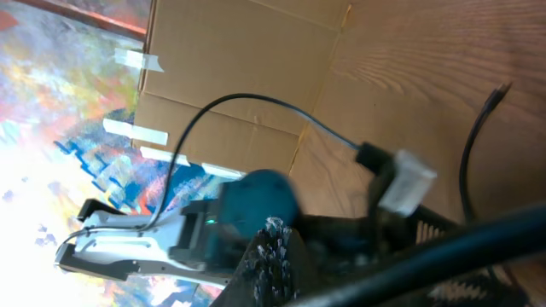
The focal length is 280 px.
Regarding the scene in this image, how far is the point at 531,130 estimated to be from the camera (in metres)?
0.25

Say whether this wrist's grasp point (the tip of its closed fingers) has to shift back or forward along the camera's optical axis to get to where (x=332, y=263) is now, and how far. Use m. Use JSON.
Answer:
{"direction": "forward", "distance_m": 0.141}

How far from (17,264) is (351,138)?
1.45 meters

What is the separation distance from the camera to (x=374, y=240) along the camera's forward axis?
233 mm

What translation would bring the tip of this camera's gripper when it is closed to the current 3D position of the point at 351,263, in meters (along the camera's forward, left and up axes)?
(0.137, -0.068, -0.058)

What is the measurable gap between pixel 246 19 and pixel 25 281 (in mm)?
1444

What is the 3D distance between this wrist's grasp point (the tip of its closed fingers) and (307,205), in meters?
0.71

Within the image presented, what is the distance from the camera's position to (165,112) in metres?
0.99

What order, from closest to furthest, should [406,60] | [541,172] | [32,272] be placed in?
[541,172]
[406,60]
[32,272]

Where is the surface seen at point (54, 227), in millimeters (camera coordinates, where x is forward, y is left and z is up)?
(1126, 889, -309)

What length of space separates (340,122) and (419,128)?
314mm

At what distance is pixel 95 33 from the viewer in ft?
2.93

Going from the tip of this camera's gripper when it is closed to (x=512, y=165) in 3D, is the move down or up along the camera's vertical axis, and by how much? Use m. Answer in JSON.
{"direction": "up", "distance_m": 0.022}

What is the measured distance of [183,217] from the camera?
29.8 centimetres

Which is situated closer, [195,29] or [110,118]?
[195,29]

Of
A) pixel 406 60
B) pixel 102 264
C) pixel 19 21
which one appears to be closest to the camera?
pixel 102 264

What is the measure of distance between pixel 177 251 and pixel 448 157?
33.2 centimetres

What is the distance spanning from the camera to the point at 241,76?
0.95 m

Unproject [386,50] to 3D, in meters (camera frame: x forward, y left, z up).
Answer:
(0.568, -0.240, 0.209)

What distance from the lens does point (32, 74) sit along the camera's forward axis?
3.047 feet

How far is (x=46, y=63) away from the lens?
0.92 metres

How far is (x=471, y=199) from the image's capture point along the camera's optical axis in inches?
11.61

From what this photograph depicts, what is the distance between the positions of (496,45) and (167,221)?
1.384 feet

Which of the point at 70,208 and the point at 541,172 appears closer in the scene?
the point at 541,172

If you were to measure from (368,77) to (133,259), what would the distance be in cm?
56.7

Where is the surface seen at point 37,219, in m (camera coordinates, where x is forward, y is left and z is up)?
(1.104, 0.937, -0.271)

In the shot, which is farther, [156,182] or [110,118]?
[156,182]
